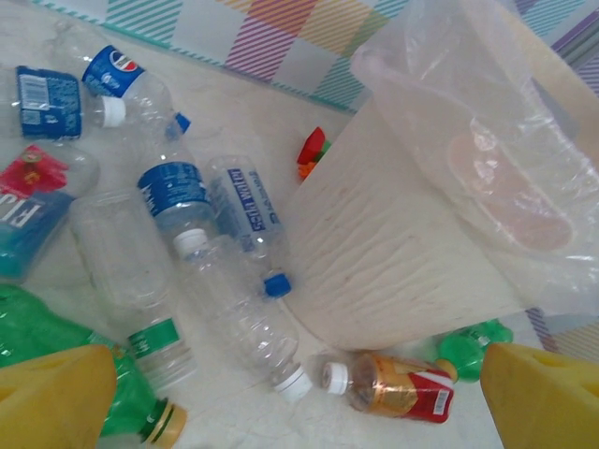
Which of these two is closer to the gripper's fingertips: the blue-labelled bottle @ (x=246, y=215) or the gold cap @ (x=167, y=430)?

gold cap

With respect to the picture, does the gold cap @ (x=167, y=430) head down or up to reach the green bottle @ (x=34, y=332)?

up

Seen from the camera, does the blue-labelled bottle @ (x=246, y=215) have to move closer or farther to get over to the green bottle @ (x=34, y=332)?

closer

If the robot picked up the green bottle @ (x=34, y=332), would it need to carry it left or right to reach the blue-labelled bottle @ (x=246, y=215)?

right

